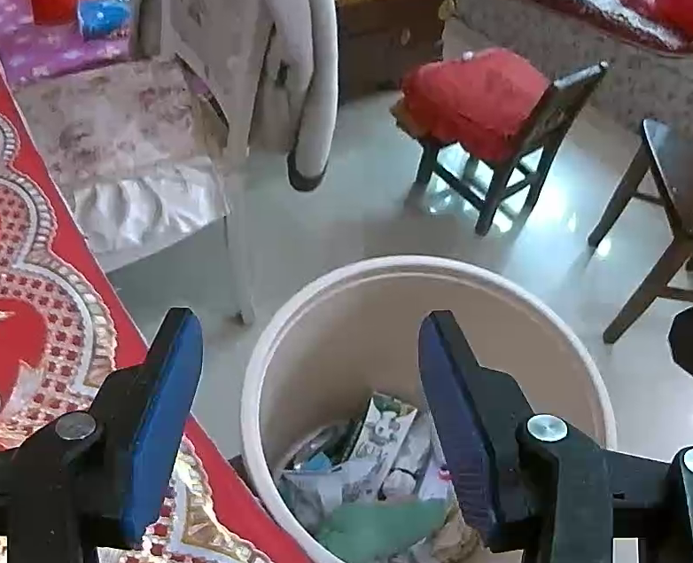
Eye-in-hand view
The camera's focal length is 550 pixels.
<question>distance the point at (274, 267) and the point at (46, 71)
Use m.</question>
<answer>The point at (274, 267) and the point at (46, 71) are 0.695 m apart.</answer>
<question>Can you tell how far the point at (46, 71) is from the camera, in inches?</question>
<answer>From the viewpoint of this photo, the point at (46, 71) is 38.2 in away.</answer>
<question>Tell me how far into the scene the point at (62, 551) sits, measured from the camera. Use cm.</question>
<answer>The estimated depth of the point at (62, 551) from the camera is 5.7 cm.</answer>
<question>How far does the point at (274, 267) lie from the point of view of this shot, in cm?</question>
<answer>The estimated depth of the point at (274, 267) from the camera is 130.2 cm.</answer>
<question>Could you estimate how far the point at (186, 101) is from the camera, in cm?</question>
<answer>The point at (186, 101) has a depth from the camera of 90.5 cm.</answer>
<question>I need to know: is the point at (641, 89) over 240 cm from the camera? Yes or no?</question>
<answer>No.</answer>
